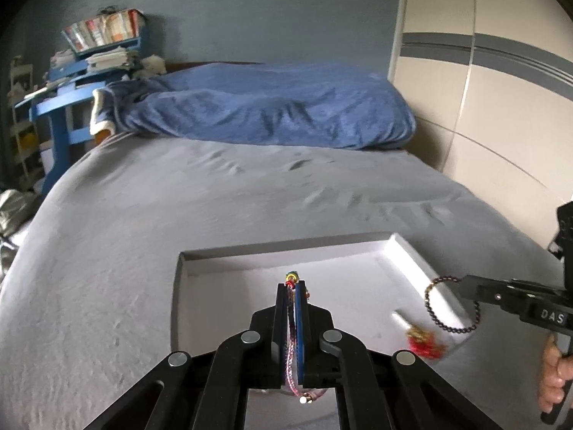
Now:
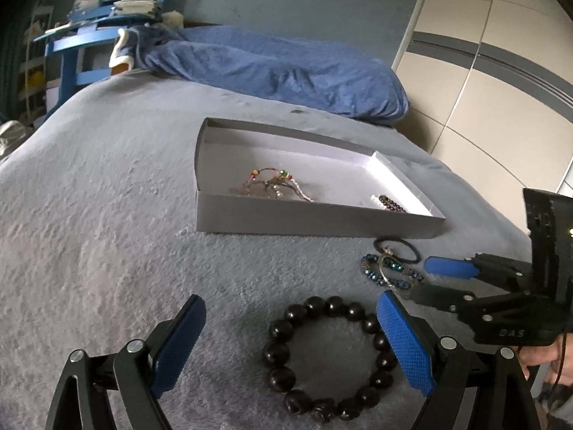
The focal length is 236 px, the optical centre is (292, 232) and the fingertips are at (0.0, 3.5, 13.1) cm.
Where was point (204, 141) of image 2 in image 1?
[186, 276]
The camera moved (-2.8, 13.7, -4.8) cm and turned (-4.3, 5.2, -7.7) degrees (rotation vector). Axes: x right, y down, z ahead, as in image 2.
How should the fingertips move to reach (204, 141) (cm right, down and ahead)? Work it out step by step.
In image 1: (186, 276)
Lens distortion: too large to triangulate
Depth ≈ 28.4 cm
Right of the camera ≈ -11.8 cm
Down from the camera ≈ -12.3 cm
Offset = (right, down, depth) - fingertips = (-11.8, -12.3, 28.4) - (0.0, 3.5, 13.1) = (-11.8, -15.8, 15.3) cm
If I closed now, would that point be between the fingertips? no
